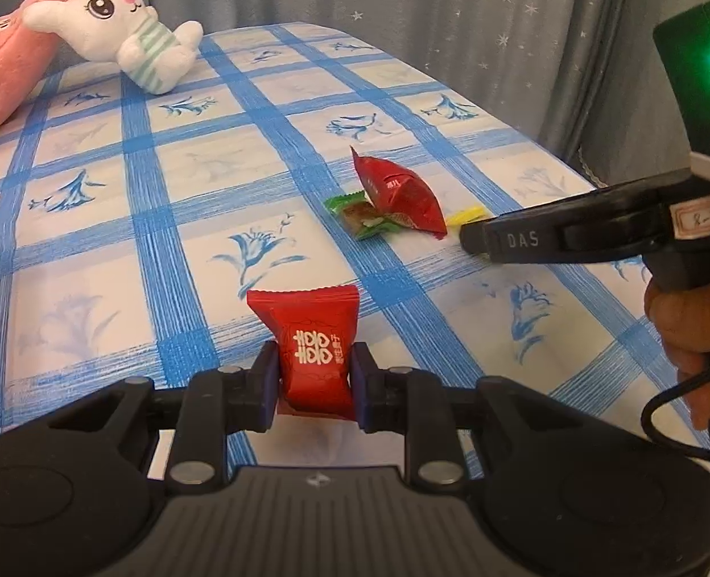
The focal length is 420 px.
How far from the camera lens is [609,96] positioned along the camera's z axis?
0.963 m

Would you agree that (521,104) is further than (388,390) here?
Yes

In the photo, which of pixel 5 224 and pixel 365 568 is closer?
pixel 365 568

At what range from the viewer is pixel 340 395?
138 millimetres

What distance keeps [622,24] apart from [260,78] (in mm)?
1053

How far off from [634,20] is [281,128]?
3.521 ft

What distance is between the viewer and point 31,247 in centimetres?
22.3

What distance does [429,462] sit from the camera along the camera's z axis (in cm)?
6.7

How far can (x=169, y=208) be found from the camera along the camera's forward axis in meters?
0.260

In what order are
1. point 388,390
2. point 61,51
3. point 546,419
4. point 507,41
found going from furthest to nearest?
point 507,41
point 61,51
point 388,390
point 546,419

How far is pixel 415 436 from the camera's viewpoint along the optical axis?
0.249 ft

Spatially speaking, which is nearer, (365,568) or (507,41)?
(365,568)

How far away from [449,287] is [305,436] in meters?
0.116

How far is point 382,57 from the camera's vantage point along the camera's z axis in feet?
1.589

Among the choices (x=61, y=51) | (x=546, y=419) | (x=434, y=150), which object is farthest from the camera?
(x=61, y=51)

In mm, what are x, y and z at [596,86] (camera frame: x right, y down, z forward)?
(756, -586, 1036)

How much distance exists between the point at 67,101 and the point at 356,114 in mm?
338

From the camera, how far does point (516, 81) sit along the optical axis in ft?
3.109

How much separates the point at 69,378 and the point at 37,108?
0.391m

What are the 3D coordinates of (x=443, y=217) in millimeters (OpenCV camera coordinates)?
(60, -47, 278)

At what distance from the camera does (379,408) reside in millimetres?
100

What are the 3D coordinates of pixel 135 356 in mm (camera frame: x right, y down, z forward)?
(-107, 36, 188)

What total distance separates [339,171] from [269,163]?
0.175 ft
